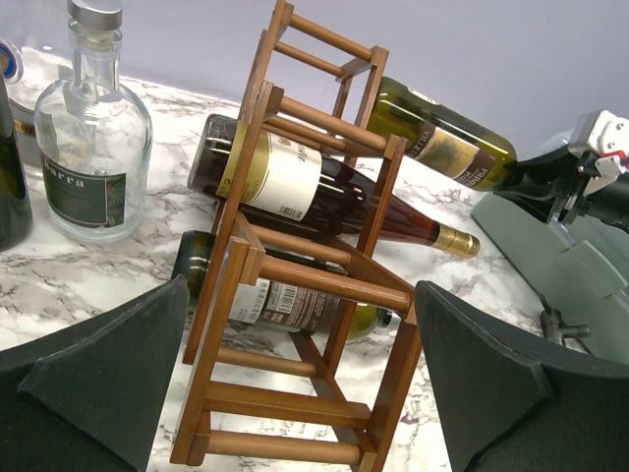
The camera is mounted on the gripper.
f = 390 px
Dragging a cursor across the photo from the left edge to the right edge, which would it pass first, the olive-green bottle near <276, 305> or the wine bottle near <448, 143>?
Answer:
the olive-green bottle
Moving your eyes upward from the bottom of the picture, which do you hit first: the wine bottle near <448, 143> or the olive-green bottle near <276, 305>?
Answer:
the olive-green bottle
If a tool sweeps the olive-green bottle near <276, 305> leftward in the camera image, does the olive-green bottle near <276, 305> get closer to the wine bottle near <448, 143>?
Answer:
no
